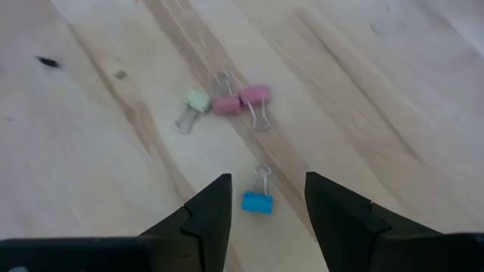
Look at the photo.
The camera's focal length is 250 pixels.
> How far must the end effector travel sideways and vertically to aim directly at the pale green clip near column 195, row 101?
Left: 37 mm; up: 28 mm.
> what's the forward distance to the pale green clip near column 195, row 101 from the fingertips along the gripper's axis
About 40 mm.
